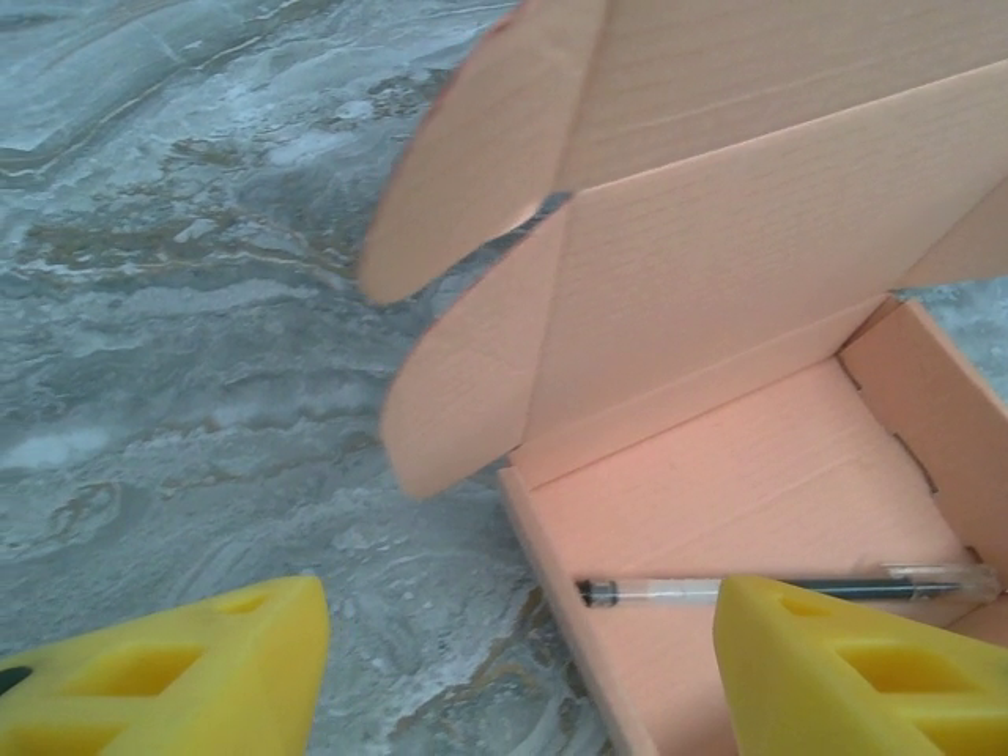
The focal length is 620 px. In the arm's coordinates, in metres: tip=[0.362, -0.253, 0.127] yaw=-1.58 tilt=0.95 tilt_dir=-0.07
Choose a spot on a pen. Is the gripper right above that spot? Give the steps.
Pen: at (681, 592)
Where the gripper would land: (488, 666)
Offset right in the image: about 0.063 m
Offset up in the image: about 0.023 m
Image right, in the arm's axes = (cos(yaw), sin(yaw)) = (cos(-1.58), sin(-1.58)) = (-0.009, -1.000)
Image up, in the arm's axes = (-sin(yaw), cos(yaw)) = (1.000, -0.009)
Move = offset right * image right + offset up * image up = 0.063 * (-0.009, -1.000) + 0.023 * (1.000, -0.009) = (0.022, -0.063) m
Goal = tip + move = (0.362, -0.253) + (0.022, -0.063) = (0.384, -0.316) m
Length of the move = sqrt(0.022^2 + (-0.063)^2) = 0.067 m
Lined up (within 0.02 m)? 0.067 >= 0.02, so no
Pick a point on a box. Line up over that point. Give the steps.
Box: at (741, 489)
Where the gripper would land: (488, 666)
Offset right in the image: about 0.089 m
Offset up in the image: about 0.059 m
Image right, in the arm's axes = (cos(yaw), sin(yaw)) = (cos(-1.58), sin(-1.58)) = (-0.009, -1.000)
Image up, in the arm's axes = (-sin(yaw), cos(yaw)) = (1.000, -0.009)
Move = offset right * image right + offset up * image up = 0.089 * (-0.009, -1.000) + 0.059 * (1.000, -0.009) = (0.058, -0.090) m
Goal = tip + move = (0.362, -0.253) + (0.058, -0.090) = (0.420, -0.343) m
Length of the move = sqrt(0.058^2 + (-0.090)^2) = 0.107 m
Lined up already (within 0.02 m)? 0.107 >= 0.02, so no
